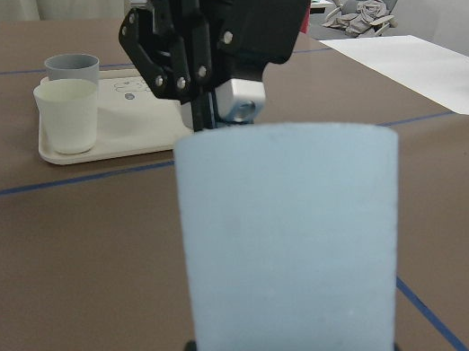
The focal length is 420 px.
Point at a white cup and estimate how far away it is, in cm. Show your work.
Location: (66, 100)
Edge pixels: (65, 79), (65, 153)
Apparent span = 153 - 79 = 74 px
Actual span ≈ 10.0 cm
Depth = focal length · actual span / apparent span = 420 · 10.0 / 74 = 56.8 cm
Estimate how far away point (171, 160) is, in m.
0.568
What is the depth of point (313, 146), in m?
0.095
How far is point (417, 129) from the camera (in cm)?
70.9
